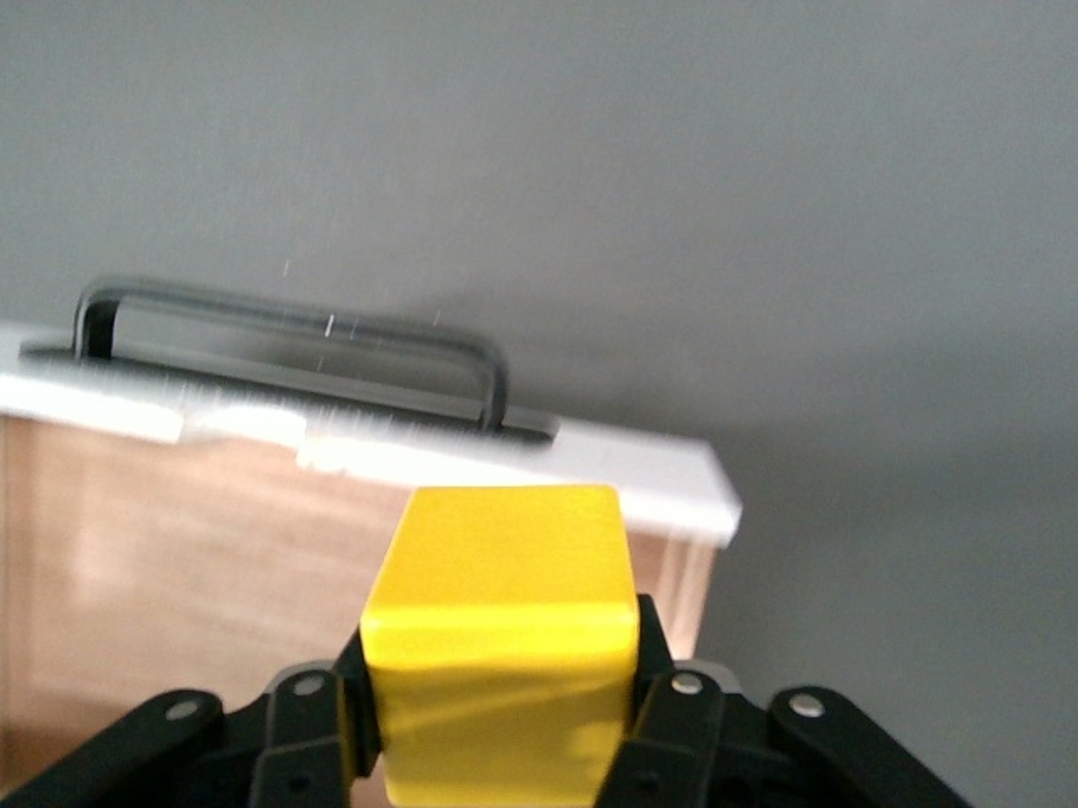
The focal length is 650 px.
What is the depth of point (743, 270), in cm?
35.6
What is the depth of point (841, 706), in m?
0.105
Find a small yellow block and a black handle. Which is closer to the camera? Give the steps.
Small yellow block: at (499, 623), depth: about 11.2 cm
Black handle: at (98, 303), depth: about 24.8 cm
Compare the depths: 11.2 < 24.8
Closer to the camera: small yellow block
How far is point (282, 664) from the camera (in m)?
0.296
